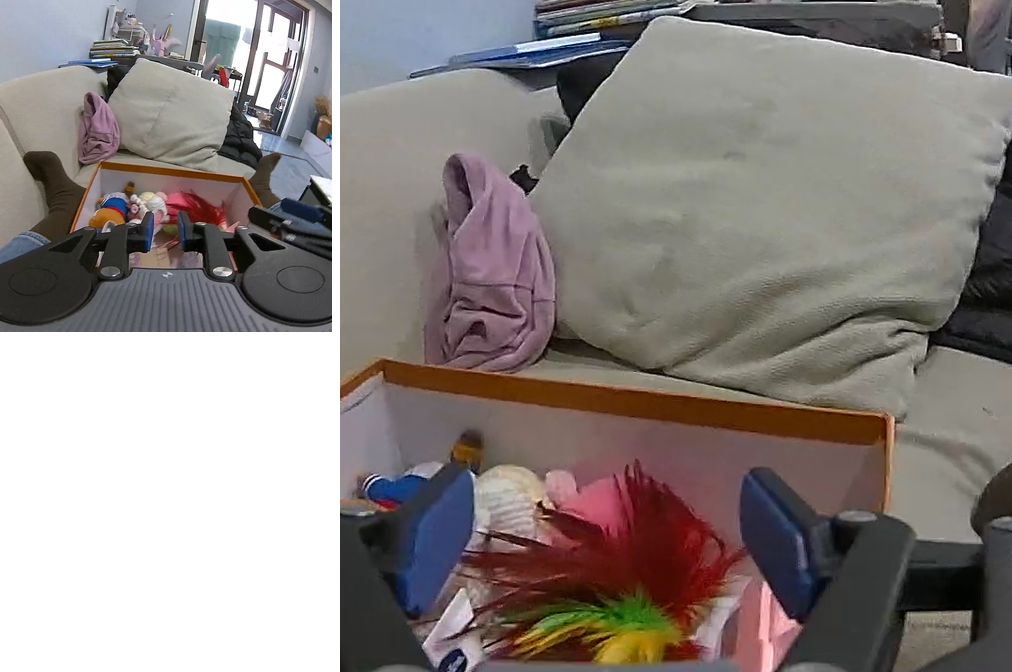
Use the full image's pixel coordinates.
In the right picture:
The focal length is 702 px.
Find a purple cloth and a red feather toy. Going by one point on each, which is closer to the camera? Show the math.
Purple cloth: at (495, 272), depth ≈ 61.4 cm
Red feather toy: at (622, 545), depth ≈ 30.2 cm
Comparison: 30.2 < 61.4
Closer to the camera: red feather toy
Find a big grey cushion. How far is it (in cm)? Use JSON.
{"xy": [773, 206], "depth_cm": 58.3}
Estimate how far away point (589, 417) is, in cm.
36.4
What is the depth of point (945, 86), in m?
0.615
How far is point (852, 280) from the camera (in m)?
0.529
